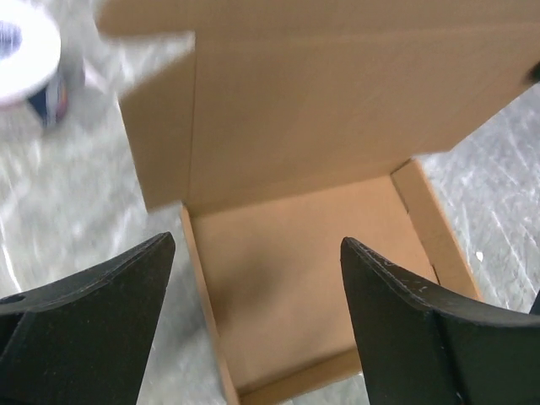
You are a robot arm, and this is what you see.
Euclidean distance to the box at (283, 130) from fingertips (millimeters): 70
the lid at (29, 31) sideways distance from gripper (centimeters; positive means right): -13.3
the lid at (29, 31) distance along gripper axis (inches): 4.4
